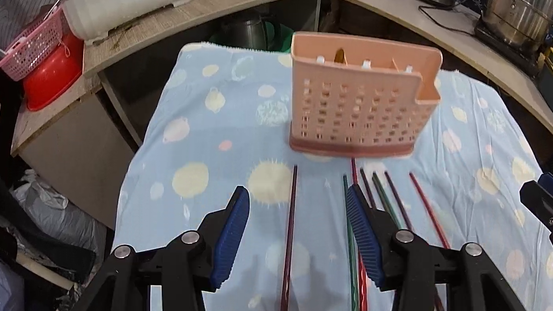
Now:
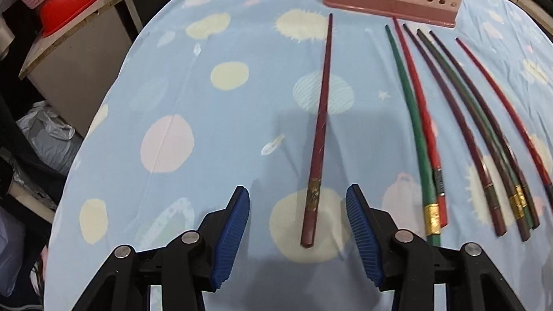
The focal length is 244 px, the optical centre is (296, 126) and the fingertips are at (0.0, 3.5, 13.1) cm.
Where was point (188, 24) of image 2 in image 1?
[172, 174]
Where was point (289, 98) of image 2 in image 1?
[263, 260]
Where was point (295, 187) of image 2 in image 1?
out of view
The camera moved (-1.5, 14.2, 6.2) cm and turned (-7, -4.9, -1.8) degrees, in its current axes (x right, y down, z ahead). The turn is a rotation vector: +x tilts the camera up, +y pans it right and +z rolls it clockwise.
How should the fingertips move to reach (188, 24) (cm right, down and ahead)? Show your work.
In image 1: (172, 174)
Lens distortion: too large to triangulate
Depth by eye ≈ 24.9 cm
Right of the camera ≈ -12.8 cm
Down from the camera ≈ -12.0 cm
From the fingertips = (right, down, depth) − fingertips = (-12.8, -12.0, 24.9) − (0.0, 3.5, 13.1) = (-12.8, -15.5, 11.8) cm
If I closed now, would that point be between the fingertips? no
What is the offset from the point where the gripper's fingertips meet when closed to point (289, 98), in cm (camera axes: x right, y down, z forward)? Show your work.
In image 1: (263, 260)
Lens distortion: too large to triangulate
Depth by eye ≈ 18.6 cm
Right of the camera = (x − centre x) × depth / focal length = (289 − 296) × 18.6 / 244 = -0.5 cm
Down from the camera = (y − centre y) × depth / focal length = (98 − 126) × 18.6 / 244 = -2.1 cm
From the fingertips = (right, down, depth) − fingertips = (-0.5, -2.1, 18.6) − (0.0, 3.5, 13.1) = (-0.5, -5.6, 5.5) cm
If I closed now, would that point be between the fingertips? no
